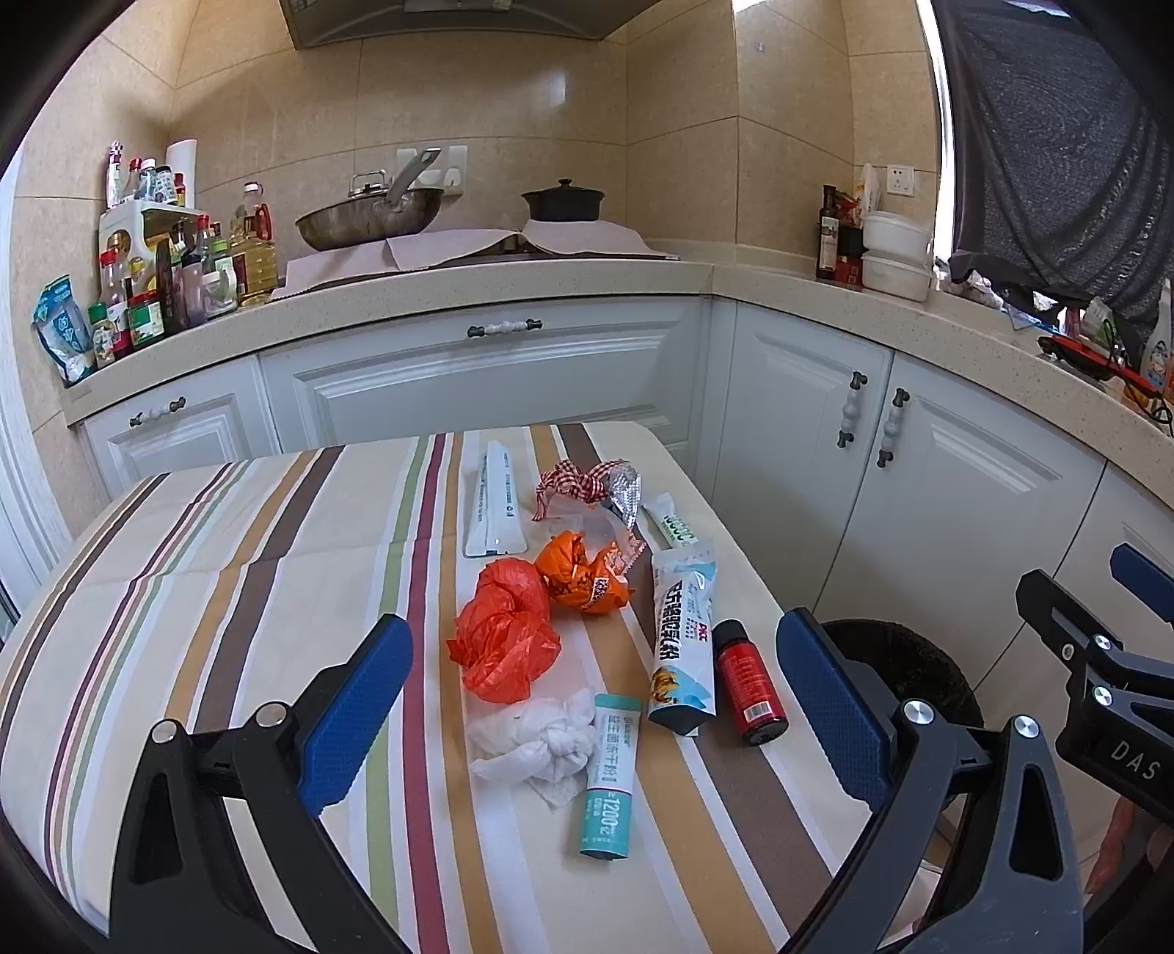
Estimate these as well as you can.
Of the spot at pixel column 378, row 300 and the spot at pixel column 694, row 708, the spot at pixel column 694, row 708 is lower.
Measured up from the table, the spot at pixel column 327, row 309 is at 5.9 inches.
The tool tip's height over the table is 4.1 inches.
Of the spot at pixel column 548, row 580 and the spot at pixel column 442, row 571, the spot at pixel column 442, row 571 is lower.
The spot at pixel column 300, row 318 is 5.8 inches above the table.
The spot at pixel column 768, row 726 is 0.7 inches above the table.
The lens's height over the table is 7.9 inches.
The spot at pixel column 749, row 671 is 0.8 inches above the table.
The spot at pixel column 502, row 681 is 1.5 inches above the table.
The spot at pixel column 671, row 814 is 0.0 inches above the table.
